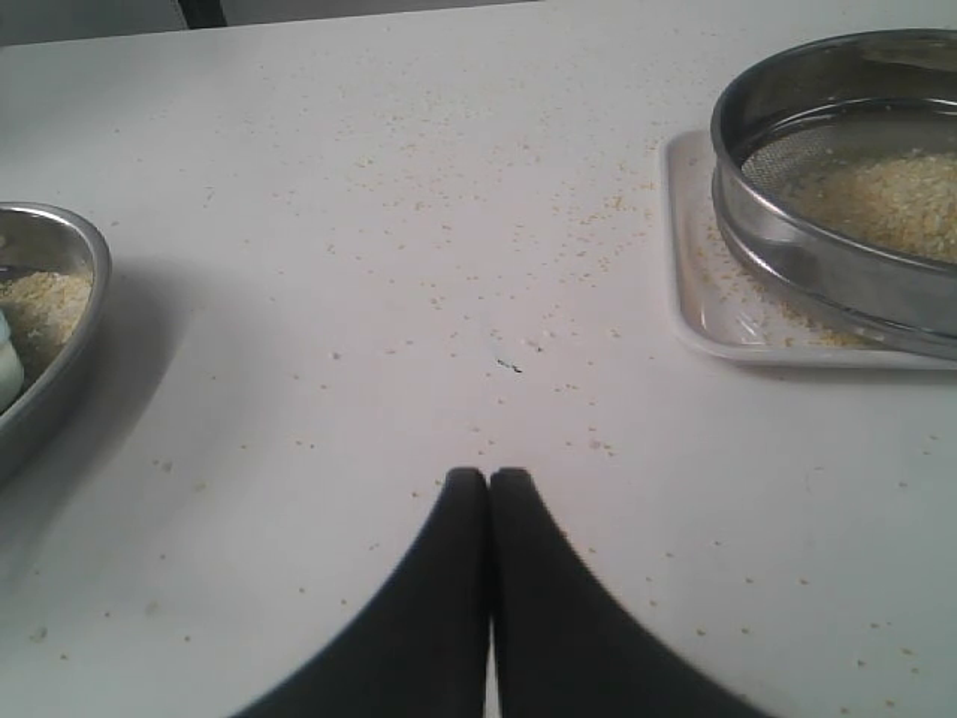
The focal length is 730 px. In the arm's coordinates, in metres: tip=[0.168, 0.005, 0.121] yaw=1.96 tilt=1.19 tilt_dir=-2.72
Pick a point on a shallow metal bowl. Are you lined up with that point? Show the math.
Shallow metal bowl: pixel (45, 238)
Where the gripper would land if lowered straight down: below the image
Error right in the image ≈ -0.238 m
Error up in the image ≈ 0.254 m
Image right, in the arm's axes = (cos(yaw), sin(yaw)) = (cos(1.96), sin(1.96)) = (-0.379, 0.925)
Image up, in the arm's axes = (-sin(yaw), cos(yaw)) = (-0.925, -0.379)
Move = error right × image right + error up × image up = -0.238 × (-0.379, 0.925) + 0.254 × (-0.925, -0.379) = (-0.145, -0.316) m
Goal = tip + move = (0.168, 0.005) + (-0.145, -0.316) = (0.023, -0.311) m
Length of the move = √((-0.145)² + (-0.316)²) = 0.348 m
Lined up (within 0.02 m)? 0.348 ≥ 0.02, so no
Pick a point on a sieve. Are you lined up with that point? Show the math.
Sieve: pixel (845, 100)
Where the gripper would land if lowered straight down: below the image
Error right in the image ≈ 0.198 m
Error up in the image ≈ 0.326 m
Image right, in the arm's axes = (cos(yaw), sin(yaw)) = (cos(1.96), sin(1.96)) = (-0.379, 0.925)
Image up, in the arm's axes = (-sin(yaw), cos(yaw)) = (-0.925, -0.379)
Move = error right × image right + error up × image up = 0.198 × (-0.379, 0.925) + 0.326 × (-0.925, -0.379) = (-0.377, 0.060) m
Goal = tip + move = (0.168, 0.005) + (-0.377, 0.060) = (-0.209, 0.065) m
Length of the move = √((-0.377)² + 0.060²) = 0.382 m
Lined up (within 0.02 m)? 0.382 ≥ 0.02, so no
